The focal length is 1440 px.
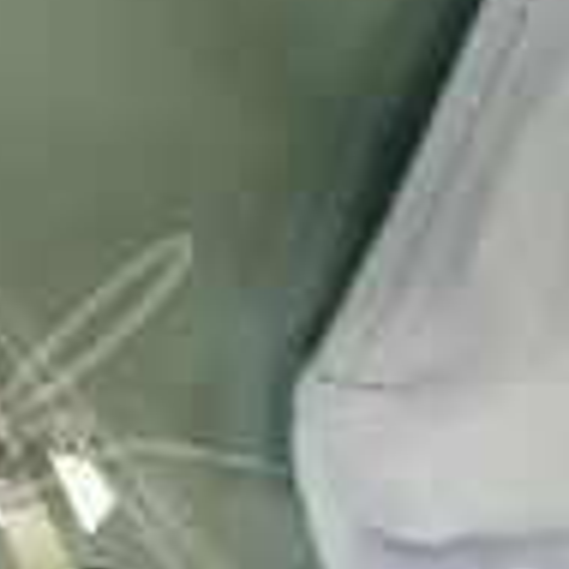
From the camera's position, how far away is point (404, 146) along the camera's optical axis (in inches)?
7.37

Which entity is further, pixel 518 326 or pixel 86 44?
pixel 518 326

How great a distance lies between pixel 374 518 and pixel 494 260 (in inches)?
1.97

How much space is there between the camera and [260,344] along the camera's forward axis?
19.3 cm

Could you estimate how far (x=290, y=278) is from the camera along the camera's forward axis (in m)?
0.189

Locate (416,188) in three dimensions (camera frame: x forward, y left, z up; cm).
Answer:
(19.2, -1.8, 1.3)

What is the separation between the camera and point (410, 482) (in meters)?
0.235

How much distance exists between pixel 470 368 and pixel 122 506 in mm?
62

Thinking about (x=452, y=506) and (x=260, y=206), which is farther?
(x=452, y=506)

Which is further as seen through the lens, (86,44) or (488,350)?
(488,350)

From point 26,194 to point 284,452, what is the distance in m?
0.071

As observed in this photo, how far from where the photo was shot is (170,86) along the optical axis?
0.159 meters

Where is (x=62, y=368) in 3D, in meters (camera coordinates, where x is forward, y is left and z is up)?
(0.174, 0.027, -0.010)

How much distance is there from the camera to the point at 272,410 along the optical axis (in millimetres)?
203

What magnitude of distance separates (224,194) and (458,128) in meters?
0.036

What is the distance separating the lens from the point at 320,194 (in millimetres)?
183

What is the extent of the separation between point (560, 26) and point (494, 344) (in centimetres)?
5.5

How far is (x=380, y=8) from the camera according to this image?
0.171 m

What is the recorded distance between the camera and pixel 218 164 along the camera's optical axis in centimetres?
17.0

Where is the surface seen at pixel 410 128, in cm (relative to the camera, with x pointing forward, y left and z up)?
(18.6, -1.6, 2.0)

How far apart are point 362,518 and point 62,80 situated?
0.353 feet
